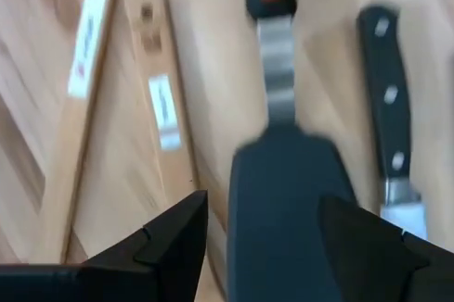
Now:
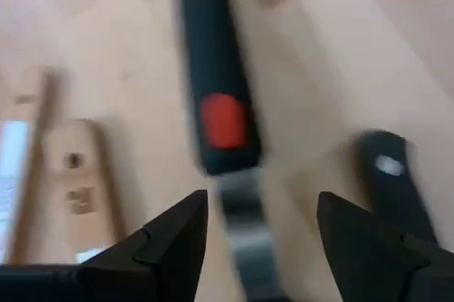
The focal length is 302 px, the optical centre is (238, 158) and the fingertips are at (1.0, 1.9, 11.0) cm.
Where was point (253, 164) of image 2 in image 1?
[288, 12]
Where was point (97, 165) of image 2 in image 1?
[163, 14]
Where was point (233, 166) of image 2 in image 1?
[271, 12]
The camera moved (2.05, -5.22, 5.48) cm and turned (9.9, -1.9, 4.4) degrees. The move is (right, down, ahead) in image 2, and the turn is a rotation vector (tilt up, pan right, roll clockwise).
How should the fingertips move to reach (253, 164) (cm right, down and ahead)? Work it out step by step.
Same point in image 1: (288, 12)
Lens distortion: small
Without the rotation = (288, 12) rotated by (-9.9, 1.9, -4.4) degrees = (286, 68)
Parallax in y = 68 - 164 = -96 px
Pixels from centre = 68 - 158 = -90 px
Depth = (focal length * move down - pixels from centre * move ahead) / parallax = (302 * (-5.22) - (-90) * 5.48) / (-96) = (-1576.44 - (-493.2)) / (-96) = -1083.24 / (-96) = 11.3 cm
Right of the camera = (x - centre x) * depth / focal length = (253 - 238) * 11.3 / 302 = 0.6 cm
Down from the camera = (y - centre y) * depth / focal length = (164 - 158) * 11.3 / 302 = 0.2 cm
Offset = (right, down, depth) - fingertips = (0.6, 0.2, 11.3) - (1.0, 1.9, 11.0) = (-0.4, -1.7, 0.3) cm
Between the fingers? maybe
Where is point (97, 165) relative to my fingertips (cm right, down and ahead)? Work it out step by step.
Same point in image 1: (163, 14)
Lens distortion: small
Without the rotation = (163, 14) rotated by (-9.9, 1.9, -4.4) degrees = (170, 80)
Parallax in y = 80 - 165 = -85 px
Pixels from centre = 80 - 158 = -78 px
Depth = (focal length * move down - pixels from centre * move ahead) / parallax = (302 * (-5.22) - (-78) * 5.48) / (-85) = (-1576.44 - (-427.44)) / (-85) = -1149 / (-85) = 13.5 cm
Right of the camera = (x - centre x) * depth / focal length = (97 - 238) * 13.5 / 302 = -6.3 cm
Down from the camera = (y - centre y) * depth / focal length = (165 - 158) * 13.5 / 302 = 0.3 cm
Offset = (right, down, depth) - fingertips = (-6.3, 0.3, 13.5) - (1.0, 1.9, 11.0) = (-7.3, -1.6, 2.5) cm
Between the fingers? no
